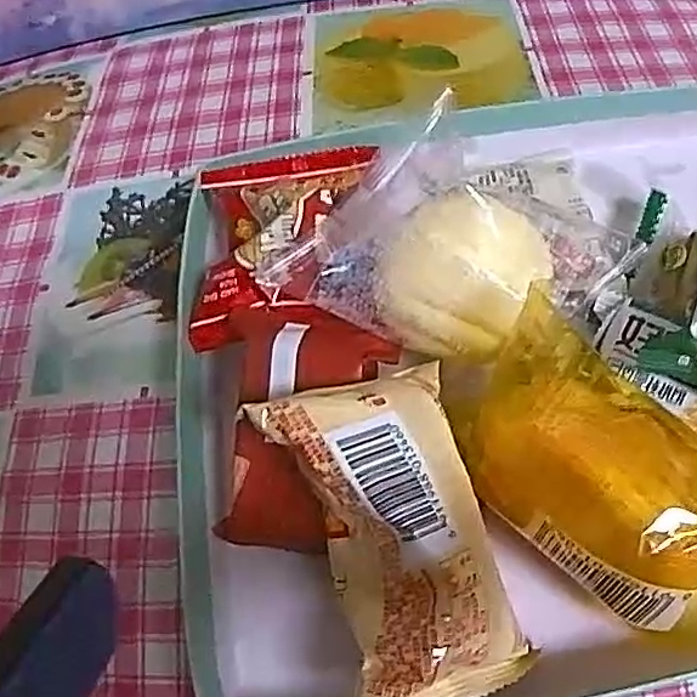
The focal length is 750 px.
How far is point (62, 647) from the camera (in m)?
0.08
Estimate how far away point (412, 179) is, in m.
0.24
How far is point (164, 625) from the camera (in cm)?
22.8
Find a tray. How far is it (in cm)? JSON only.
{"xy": [275, 664], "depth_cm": 21.7}
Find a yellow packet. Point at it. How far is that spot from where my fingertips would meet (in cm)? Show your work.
Where the fingertips would meet: at (425, 549), depth ≈ 12.9 cm
Yellow packet: at (625, 499), depth ≈ 18.1 cm
Ahead = object depth - fingertip depth = 18.1 - 12.9 = 5.2 cm
Right of the fingertips ≈ 5.1 cm
Down from the fingertips ≈ 0.3 cm
Straight-line distance = √(ahead² + right² + down²) = √(5.2² + 5.1² + 0.3²) = 7.3 cm
